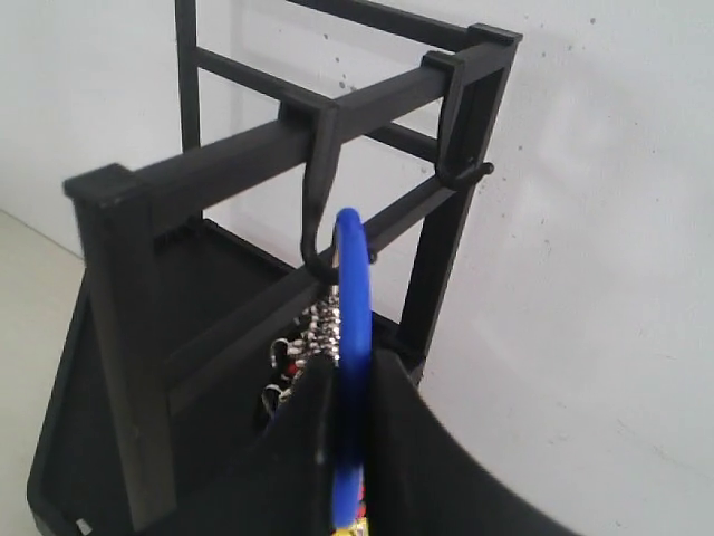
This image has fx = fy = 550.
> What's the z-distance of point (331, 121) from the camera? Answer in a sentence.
Point (331, 121) sits about 15.2 cm away.
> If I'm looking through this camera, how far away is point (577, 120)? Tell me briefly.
Estimated at 30.4 cm.
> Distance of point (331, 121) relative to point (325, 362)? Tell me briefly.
~7.2 cm
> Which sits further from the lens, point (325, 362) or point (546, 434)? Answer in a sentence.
Point (546, 434), it's more distant.
